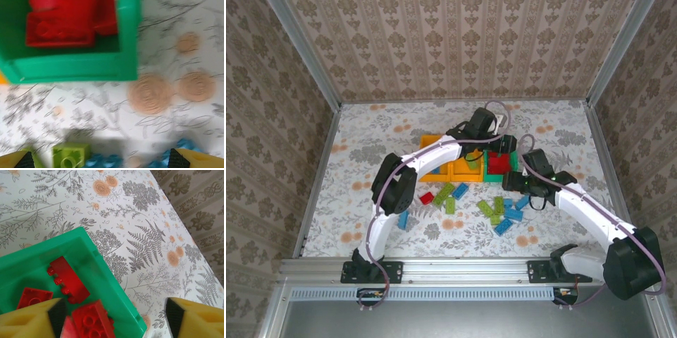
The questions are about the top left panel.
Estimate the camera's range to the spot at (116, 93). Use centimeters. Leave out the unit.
18.9
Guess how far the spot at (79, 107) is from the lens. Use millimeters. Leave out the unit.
196
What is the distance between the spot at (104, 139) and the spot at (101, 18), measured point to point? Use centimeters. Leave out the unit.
11.3
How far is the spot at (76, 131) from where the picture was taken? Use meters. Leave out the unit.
0.196
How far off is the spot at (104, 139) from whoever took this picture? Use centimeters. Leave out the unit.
19.0
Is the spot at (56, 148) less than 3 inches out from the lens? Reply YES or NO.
NO
